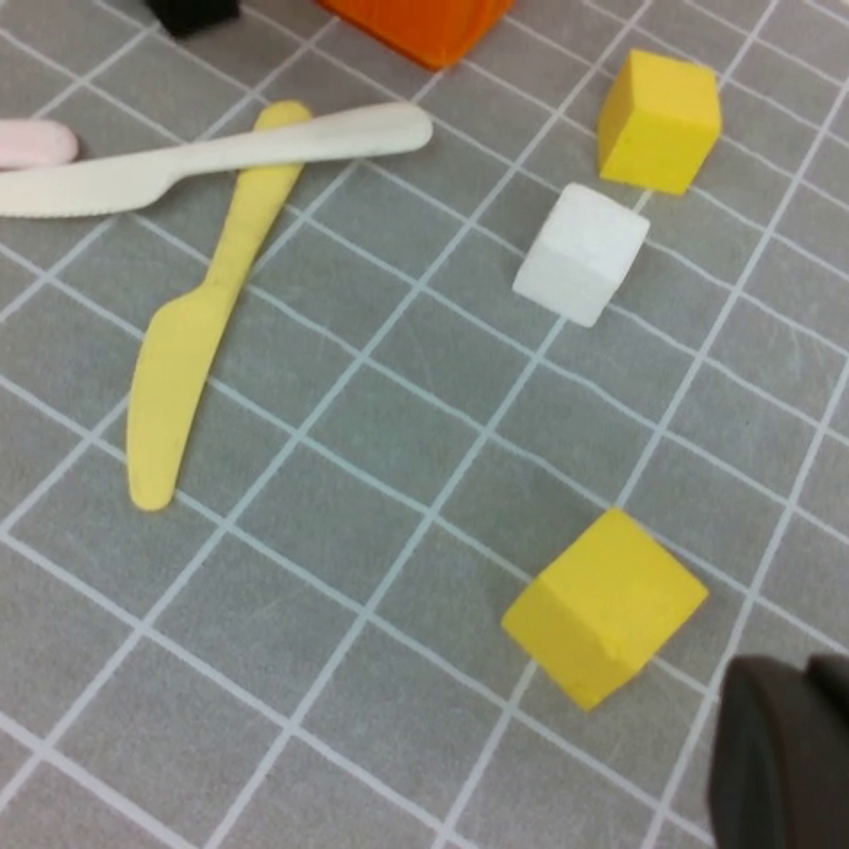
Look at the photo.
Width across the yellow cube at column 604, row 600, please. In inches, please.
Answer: 1.9 inches.
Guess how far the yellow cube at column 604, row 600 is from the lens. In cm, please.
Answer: 28.1 centimeters.
